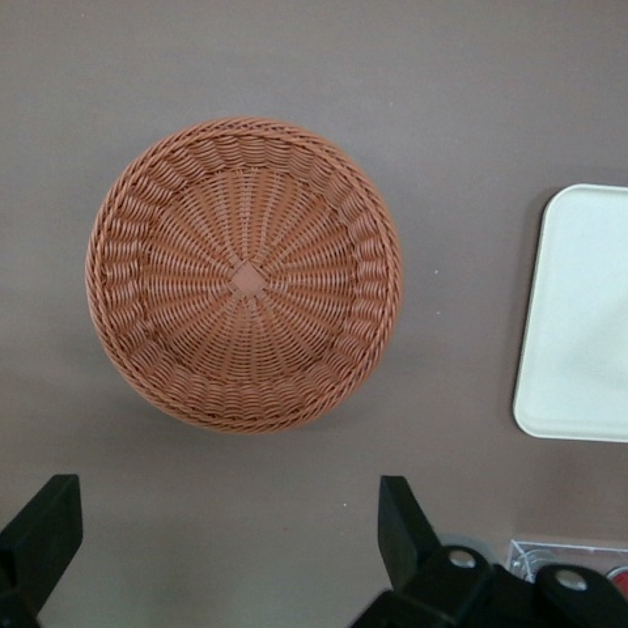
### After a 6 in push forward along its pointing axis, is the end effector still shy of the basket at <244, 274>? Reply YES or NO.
YES

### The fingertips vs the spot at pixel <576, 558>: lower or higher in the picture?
higher

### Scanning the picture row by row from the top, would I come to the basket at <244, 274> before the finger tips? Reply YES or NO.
YES

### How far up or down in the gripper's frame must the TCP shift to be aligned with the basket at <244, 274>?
up 1.6 in

